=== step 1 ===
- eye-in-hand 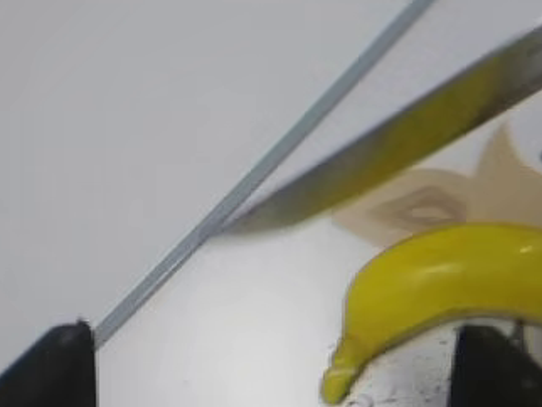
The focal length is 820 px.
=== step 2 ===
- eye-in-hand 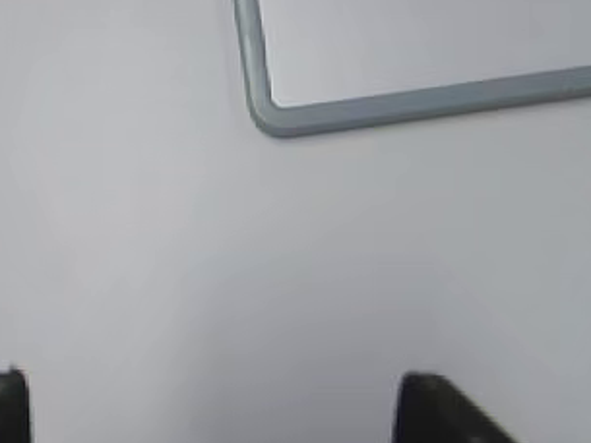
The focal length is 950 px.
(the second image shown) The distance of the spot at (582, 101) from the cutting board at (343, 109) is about 3.1 in.
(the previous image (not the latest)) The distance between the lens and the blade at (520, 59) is 13.8 in.
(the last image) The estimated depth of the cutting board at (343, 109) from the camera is 12.5 in.
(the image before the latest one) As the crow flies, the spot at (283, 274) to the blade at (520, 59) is 5.4 in.
